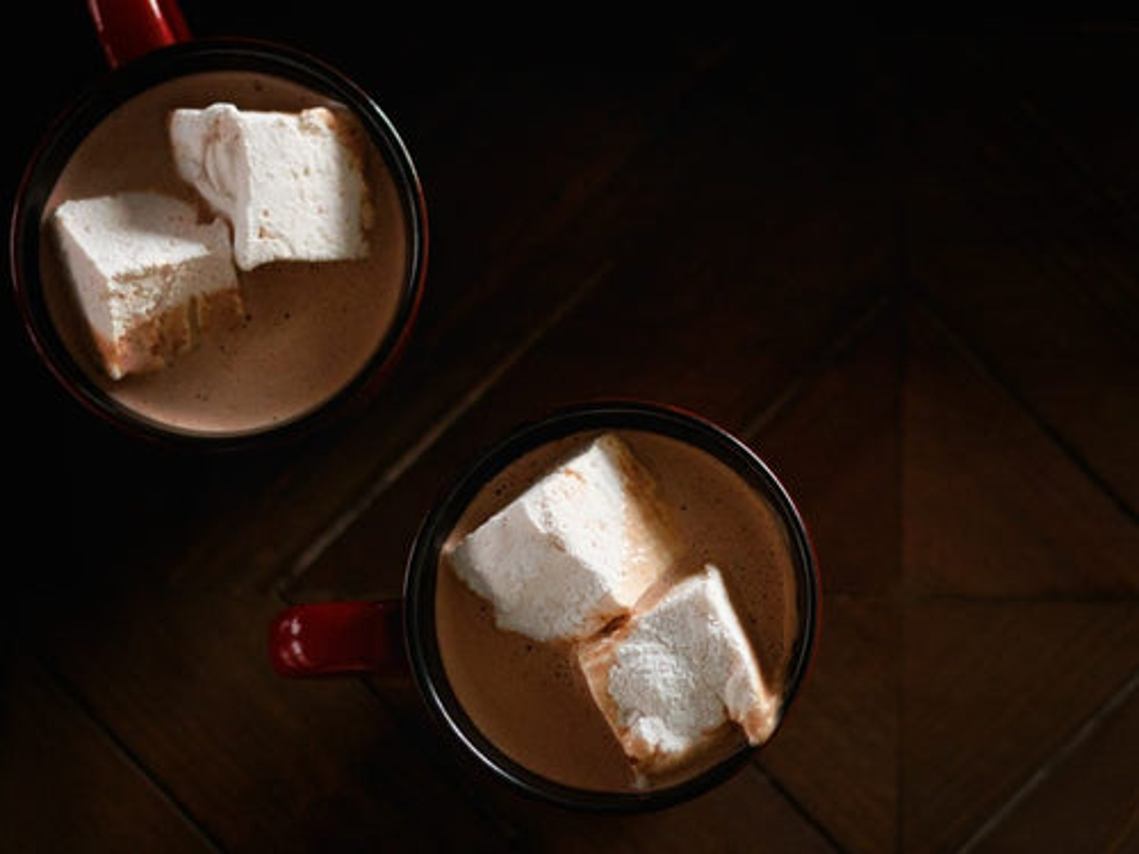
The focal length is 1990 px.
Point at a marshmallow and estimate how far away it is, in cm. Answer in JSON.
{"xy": [570, 547], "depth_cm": 41.4}
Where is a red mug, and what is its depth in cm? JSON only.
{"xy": [420, 620], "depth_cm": 42.5}
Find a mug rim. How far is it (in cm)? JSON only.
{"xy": [119, 96], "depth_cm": 43.5}
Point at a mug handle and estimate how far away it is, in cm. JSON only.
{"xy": [340, 638], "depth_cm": 42.6}
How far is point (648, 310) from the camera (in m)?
0.478
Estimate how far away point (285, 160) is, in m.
0.425
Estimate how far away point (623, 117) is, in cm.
48.2
